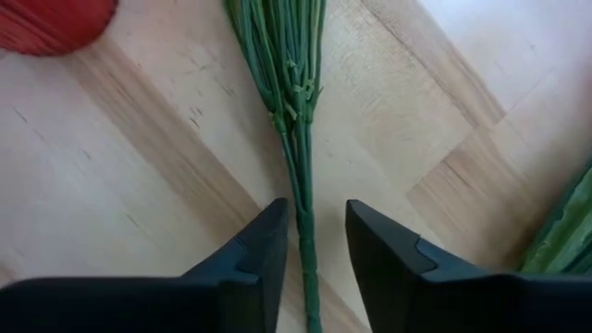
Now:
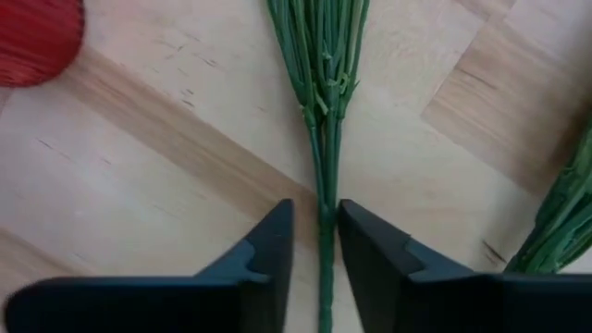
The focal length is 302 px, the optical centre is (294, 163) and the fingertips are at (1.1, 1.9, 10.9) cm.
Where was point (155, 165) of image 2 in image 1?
[142, 174]
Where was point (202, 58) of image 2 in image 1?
[220, 84]
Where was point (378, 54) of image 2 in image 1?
[376, 128]
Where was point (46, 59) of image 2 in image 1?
[60, 34]
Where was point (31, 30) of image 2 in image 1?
[57, 3]
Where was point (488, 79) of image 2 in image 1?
[466, 178]
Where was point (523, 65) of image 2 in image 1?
[495, 174]
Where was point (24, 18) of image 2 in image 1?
out of view
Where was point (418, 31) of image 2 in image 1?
[418, 121]
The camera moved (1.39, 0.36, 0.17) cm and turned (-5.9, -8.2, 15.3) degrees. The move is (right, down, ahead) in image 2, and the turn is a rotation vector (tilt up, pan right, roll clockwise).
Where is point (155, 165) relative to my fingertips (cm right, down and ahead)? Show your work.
Match in image 1: (142, 174)
Lens distortion: small
Corrected for the turn = (142, 174) rotated by (5.9, 8.2, -15.3) degrees = (197, 175)
Parallax in x = 197 − 155 = 42 px
Pixels from centre = 197 − 294 = -97 px
Depth = (focal length × move right − pixels from centre × move ahead) ÷ parallax = (302 × 1.39 − (-97) × 0.17) ÷ 42 = (419.78 − (-16.49)) ÷ 42 = 436.27 ÷ 42 = 10.4 cm
Right of the camera = (x − centre x) × depth ÷ focal length = (155 − 294) × 10.4 ÷ 302 = -4.8 cm
Down from the camera = (y − centre y) × depth ÷ focal length = (165 − 163) × 10.4 ÷ 302 = 0.1 cm
Offset = (right, down, depth) − fingertips = (-4.8, 0.1, 10.4) − (1.1, 1.9, 10.9) = (-5.9, -1.8, -0.5) cm
Between the fingers? no
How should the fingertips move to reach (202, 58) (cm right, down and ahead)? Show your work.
Match in image 1: (220, 84)
Lens distortion: small
Corrected for the turn = (220, 84) rotated by (5.9, 8.2, -15.3) degrees = (240, 70)
Parallax in x = 240 − 202 = 38 px
Pixels from centre = 240 − 294 = -54 px
Depth = (focal length × move right − pixels from centre × move ahead) ÷ parallax = (302 × 1.39 − (-54) × 0.17) ÷ 38 = (419.78 − (-9.18)) ÷ 38 = 428.96 ÷ 38 = 11.3 cm
Right of the camera = (x − centre x) × depth ÷ focal length = (202 − 294) × 11.3 ÷ 302 = -3.4 cm
Down from the camera = (y − centre y) × depth ÷ focal length = (58 − 163) × 11.3 ÷ 302 = -3.9 cm
Offset = (right, down, depth) − fingertips = (-3.4, -3.9, 11.3) − (1.1, 1.9, 10.9) = (-4.5, -5.8, 0.4) cm
Between the fingers? no
